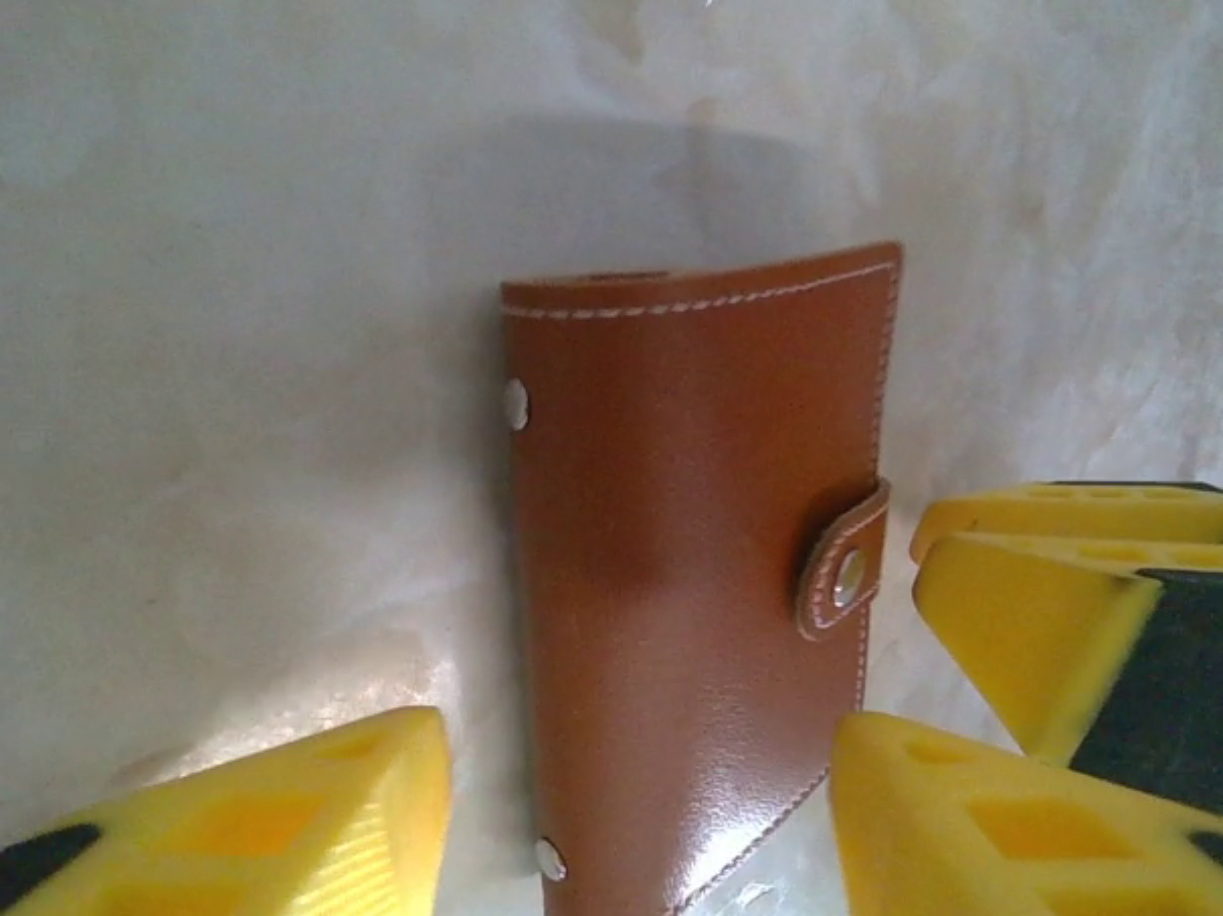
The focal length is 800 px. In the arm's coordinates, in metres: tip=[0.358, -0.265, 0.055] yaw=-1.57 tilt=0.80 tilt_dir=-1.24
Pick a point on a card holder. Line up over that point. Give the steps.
Card holder: at (688, 555)
Where the gripper would land: (469, 646)
Gap right in the image ≈ 0.020 m
Gap up in the image ≈ 0.017 m
Image right, in the arm's axes = (cos(yaw), sin(yaw)) = (cos(-1.57), sin(-1.57)) = (0.001, -1.000)
Image up, in the arm's axes = (-sin(yaw), cos(yaw)) = (1.000, 0.001)
Move = gap right · image right + gap up · image up = 0.020 · (0.001, -1.000) + 0.017 · (1.000, 0.001) = (0.017, -0.020) m
New position = tip + move = (0.358, -0.265) + (0.017, -0.020) = (0.375, -0.285) m
Length of the move = √(0.017² + (-0.020)²) = 0.026 m
Lined up before moving (within 0.02 m)? 0.026 ≥ 0.02, so no
